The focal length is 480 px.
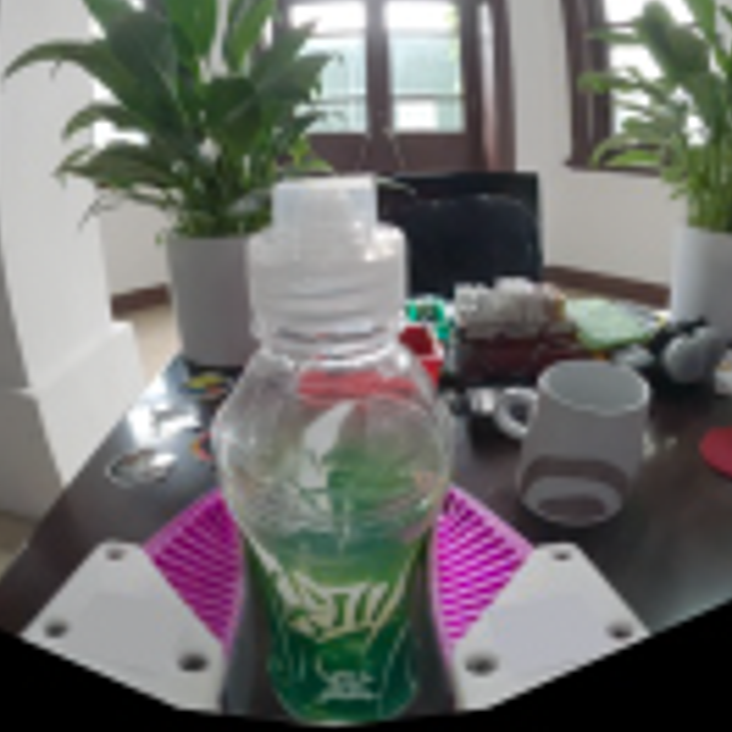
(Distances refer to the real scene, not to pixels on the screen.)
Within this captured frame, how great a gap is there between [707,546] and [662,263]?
3313 millimetres

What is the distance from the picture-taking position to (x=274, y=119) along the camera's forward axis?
1.411 feet

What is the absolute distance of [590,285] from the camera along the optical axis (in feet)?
10.929

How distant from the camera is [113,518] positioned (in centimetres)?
31.3

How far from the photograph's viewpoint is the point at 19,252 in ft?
3.037

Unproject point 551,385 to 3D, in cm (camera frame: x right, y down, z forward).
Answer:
(13.3, 1.7, 33.1)

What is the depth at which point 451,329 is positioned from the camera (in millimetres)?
559

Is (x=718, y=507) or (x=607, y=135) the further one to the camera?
(x=607, y=135)

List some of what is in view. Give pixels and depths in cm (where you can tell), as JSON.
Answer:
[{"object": "white pillar", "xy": [19, 113], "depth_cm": 80.8}, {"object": "clear plastic bottle", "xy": [341, 474]}, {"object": "white cup", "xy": [585, 435], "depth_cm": 28.2}, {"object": "dark table", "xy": [130, 490], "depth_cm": 34.5}]

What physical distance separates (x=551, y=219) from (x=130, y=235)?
3.097 m

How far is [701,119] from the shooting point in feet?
1.590

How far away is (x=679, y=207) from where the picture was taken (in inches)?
104.68

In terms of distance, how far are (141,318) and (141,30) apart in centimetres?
295.4

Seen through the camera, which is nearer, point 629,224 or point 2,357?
point 2,357

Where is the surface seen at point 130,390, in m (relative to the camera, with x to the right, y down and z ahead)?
(-0.785, 0.107, 1.497)

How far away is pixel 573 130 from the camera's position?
2.945 metres

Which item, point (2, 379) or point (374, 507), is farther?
point (2, 379)

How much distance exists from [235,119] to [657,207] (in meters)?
3.303
